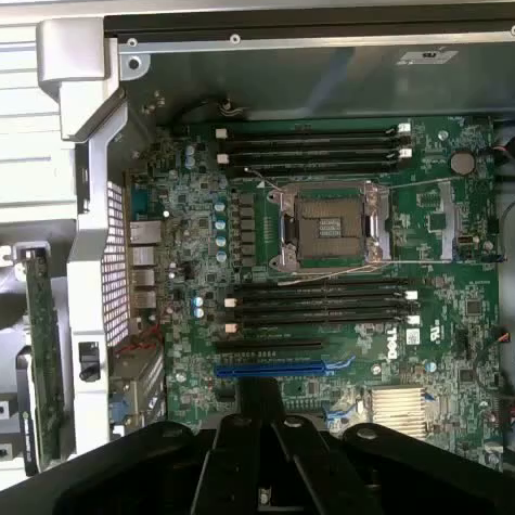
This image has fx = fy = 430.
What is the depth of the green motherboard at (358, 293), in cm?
36.1
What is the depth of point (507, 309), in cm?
35.7
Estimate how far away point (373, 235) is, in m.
0.35
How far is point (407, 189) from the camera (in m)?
0.35
